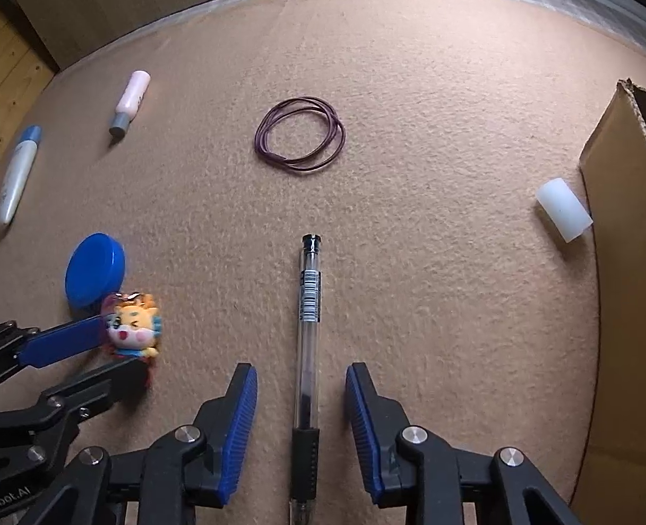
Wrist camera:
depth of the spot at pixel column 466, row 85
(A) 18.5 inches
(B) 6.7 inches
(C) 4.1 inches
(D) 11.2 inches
B

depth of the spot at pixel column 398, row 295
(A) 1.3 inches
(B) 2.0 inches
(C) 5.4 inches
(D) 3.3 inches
C

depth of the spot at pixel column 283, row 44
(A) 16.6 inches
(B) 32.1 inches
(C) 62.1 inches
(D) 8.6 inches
D

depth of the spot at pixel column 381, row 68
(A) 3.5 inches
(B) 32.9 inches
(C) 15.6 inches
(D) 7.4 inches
D

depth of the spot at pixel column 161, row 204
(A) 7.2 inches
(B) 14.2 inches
A

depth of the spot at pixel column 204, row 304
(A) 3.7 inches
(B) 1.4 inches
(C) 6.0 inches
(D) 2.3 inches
C

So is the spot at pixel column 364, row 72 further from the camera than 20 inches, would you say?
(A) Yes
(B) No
B

